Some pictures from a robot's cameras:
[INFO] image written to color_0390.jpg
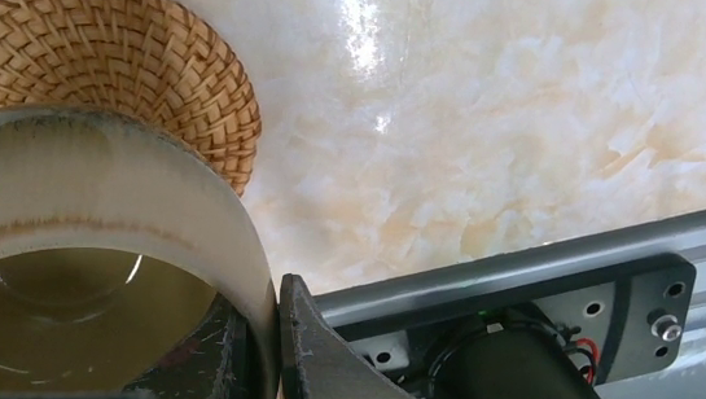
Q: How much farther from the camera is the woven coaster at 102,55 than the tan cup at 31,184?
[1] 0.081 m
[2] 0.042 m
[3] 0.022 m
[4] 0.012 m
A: 1
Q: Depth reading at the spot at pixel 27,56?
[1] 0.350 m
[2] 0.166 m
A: 2
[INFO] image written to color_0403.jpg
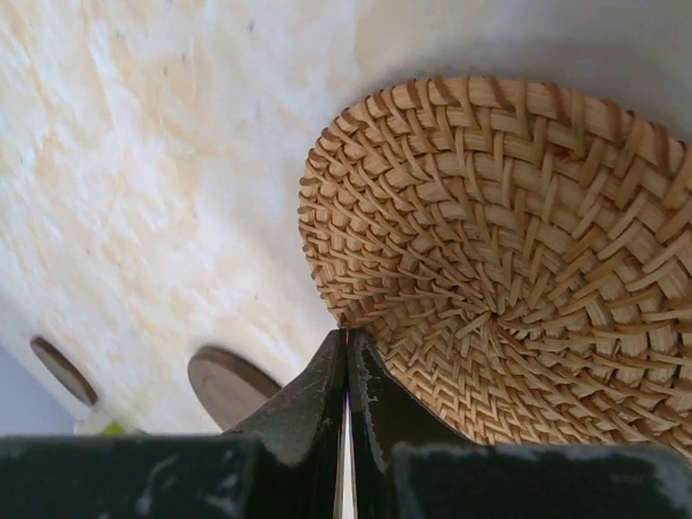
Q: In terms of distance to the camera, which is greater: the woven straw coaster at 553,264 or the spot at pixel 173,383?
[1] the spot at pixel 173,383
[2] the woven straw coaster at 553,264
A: 1
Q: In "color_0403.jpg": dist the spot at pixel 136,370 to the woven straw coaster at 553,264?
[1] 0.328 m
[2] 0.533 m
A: 1
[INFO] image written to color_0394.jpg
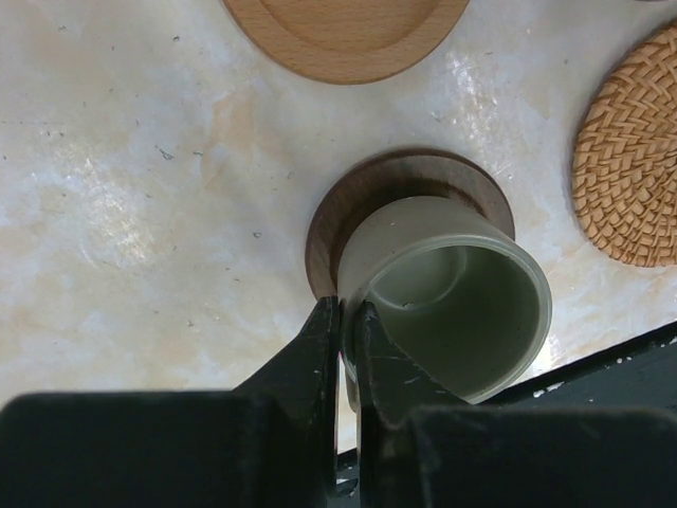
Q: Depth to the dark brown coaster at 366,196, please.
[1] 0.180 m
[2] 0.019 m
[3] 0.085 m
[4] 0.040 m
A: 1
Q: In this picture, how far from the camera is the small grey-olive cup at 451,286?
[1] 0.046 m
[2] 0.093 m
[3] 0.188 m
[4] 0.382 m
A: 3
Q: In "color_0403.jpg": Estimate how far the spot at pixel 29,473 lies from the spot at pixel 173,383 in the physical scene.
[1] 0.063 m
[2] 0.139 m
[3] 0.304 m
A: 3
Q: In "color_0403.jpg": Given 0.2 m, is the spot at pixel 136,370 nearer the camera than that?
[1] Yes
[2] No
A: 2
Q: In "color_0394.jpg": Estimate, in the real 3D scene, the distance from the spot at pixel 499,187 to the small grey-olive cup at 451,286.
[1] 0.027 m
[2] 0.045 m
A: 2
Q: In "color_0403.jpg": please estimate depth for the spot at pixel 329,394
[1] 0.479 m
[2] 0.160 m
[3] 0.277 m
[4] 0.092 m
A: 4
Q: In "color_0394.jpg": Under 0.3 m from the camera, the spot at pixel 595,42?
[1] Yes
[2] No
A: 1
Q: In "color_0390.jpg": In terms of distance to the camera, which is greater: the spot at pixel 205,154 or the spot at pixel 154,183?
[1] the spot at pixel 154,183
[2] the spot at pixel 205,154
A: 2
